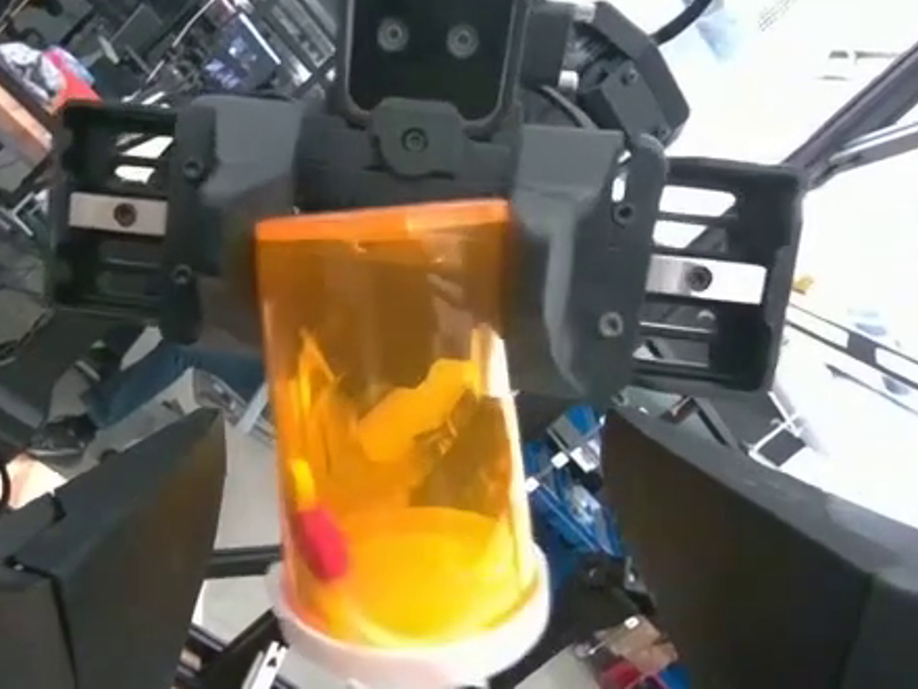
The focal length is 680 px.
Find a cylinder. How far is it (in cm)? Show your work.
Location: (411, 563)
Edges: (380, 210), (416, 645)
Apparent span = sqrt((416 - 380)^2 + (645 - 210)^2) = 436 px
Actual span ≈ 6.2 cm
Distance from the camera = focal length * actual span / apparent span = 680 * 6.2 / 436 = 9.7 cm
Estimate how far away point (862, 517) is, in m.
0.068
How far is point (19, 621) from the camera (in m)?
0.052
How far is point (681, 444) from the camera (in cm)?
8.9
